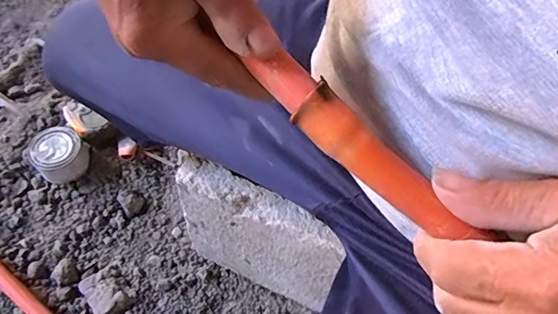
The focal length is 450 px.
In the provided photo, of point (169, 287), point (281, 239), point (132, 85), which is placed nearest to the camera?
point (132, 85)

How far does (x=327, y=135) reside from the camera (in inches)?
8.13

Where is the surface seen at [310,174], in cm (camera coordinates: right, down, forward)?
(2.2, 1.2, 30.8)

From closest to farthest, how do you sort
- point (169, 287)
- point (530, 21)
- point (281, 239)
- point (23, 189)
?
point (530, 21) → point (281, 239) → point (169, 287) → point (23, 189)

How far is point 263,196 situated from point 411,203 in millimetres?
252

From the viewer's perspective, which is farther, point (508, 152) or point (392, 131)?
point (392, 131)

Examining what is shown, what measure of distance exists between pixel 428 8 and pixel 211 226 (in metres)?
0.388

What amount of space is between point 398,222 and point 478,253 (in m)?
0.072

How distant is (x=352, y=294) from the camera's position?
0.904 feet

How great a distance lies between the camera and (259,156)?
317mm

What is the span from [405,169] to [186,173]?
29.9 cm

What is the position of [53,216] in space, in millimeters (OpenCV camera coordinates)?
(-327, 86, 644)

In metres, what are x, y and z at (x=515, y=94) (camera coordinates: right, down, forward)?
(0.091, -0.024, 0.173)

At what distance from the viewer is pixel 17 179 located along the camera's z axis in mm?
671

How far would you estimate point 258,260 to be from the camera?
53.3cm

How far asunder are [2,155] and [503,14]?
0.722 meters

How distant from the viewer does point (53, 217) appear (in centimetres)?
64.4

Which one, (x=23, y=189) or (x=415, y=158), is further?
(x=23, y=189)

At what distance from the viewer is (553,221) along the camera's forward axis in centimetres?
18.4

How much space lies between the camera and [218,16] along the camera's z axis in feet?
0.662

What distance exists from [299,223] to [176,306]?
24.9 cm

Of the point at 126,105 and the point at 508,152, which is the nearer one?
the point at 508,152

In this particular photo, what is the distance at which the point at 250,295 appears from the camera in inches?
23.39
